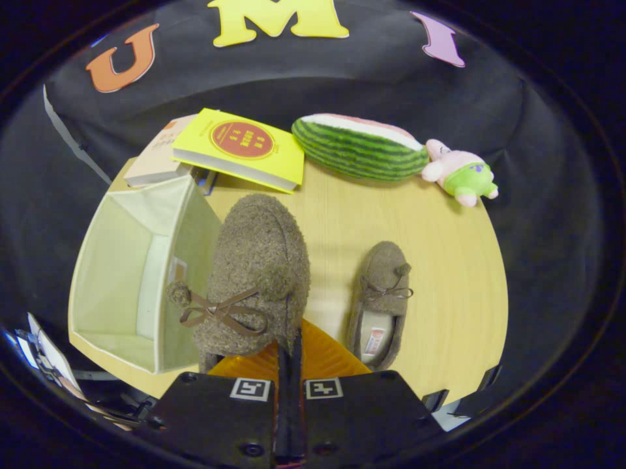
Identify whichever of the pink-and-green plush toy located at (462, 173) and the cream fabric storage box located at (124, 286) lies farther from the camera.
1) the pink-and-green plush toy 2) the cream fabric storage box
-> 1
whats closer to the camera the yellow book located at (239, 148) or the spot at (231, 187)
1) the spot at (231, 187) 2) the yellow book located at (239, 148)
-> 2
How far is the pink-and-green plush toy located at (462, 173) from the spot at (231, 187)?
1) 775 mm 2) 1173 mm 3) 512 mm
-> 3
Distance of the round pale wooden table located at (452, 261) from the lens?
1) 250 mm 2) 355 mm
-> 2
